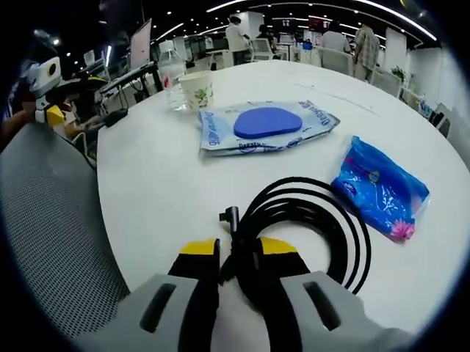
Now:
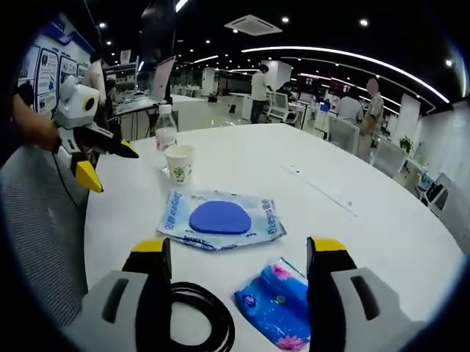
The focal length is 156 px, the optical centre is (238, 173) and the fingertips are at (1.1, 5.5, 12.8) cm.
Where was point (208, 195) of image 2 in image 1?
[241, 107]
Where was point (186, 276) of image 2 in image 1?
[264, 181]
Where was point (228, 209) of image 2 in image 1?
[271, 112]
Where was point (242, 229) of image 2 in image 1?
[297, 125]
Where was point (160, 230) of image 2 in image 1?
[205, 148]
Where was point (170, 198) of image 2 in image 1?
[202, 117]
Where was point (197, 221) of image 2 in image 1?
[245, 129]
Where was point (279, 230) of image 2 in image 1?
[332, 119]
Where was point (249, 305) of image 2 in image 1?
[352, 192]
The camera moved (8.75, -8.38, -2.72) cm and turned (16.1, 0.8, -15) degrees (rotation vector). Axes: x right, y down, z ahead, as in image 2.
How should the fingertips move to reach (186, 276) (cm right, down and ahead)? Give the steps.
Match in image 1: (264, 181)
Lens distortion: too large to triangulate
Depth by eye ~ 17.8 cm
Right of the camera ~ -7.3 cm
Down from the camera ~ 14.8 cm
From the fingertips = (right, down, depth) - fingertips = (-7.3, 14.8, 17.8) - (1.1, 5.5, 12.8) = (-8.4, 9.3, 5.0) cm
Between the fingers? no
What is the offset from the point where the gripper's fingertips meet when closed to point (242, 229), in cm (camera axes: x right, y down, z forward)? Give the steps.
Match in image 1: (297, 125)
Lens distortion: too large to triangulate
Depth by eye ~ 25.8 cm
Right of the camera ~ 0.8 cm
Down from the camera ~ 9.9 cm
From the fingertips = (right, down, depth) - fingertips = (0.8, 9.9, 25.8) - (1.1, 5.5, 12.8) = (-0.3, 4.4, 13.0) cm
Between the fingers? no
